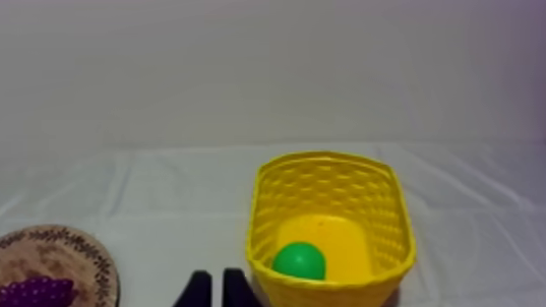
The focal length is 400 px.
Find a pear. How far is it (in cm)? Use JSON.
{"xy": [305, 256], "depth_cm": 43.7}
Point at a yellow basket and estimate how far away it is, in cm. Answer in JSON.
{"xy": [332, 301], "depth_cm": 36.5}
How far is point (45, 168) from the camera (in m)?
0.712
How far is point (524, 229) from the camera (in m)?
0.508
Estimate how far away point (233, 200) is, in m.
0.608
